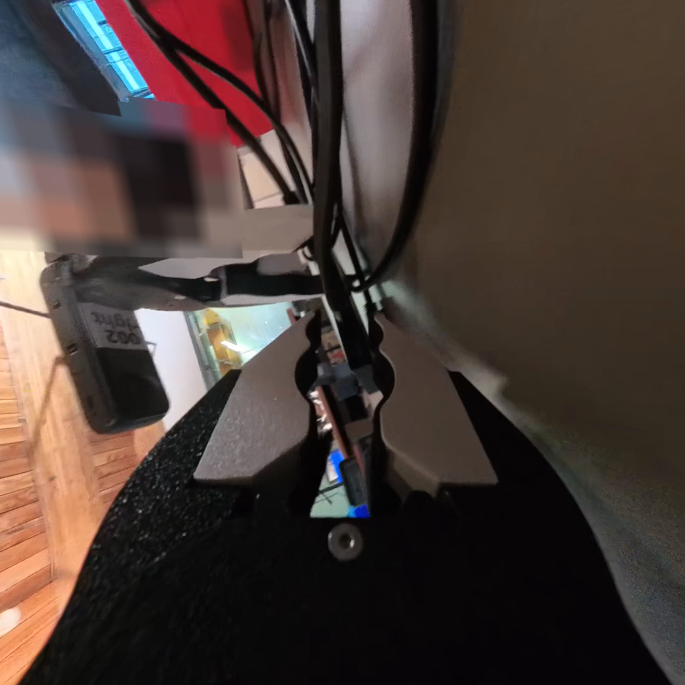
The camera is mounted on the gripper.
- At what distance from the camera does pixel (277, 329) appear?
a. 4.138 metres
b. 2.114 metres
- a. 4.138 metres
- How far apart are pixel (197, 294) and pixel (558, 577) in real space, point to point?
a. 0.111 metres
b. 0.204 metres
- b. 0.204 metres
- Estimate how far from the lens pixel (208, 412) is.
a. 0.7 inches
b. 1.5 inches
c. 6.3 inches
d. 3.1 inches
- d. 3.1 inches
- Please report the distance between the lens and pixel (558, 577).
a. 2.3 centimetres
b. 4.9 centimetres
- b. 4.9 centimetres
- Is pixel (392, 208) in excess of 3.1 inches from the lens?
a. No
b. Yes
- b. Yes
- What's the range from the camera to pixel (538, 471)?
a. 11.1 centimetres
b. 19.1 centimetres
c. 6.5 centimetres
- c. 6.5 centimetres
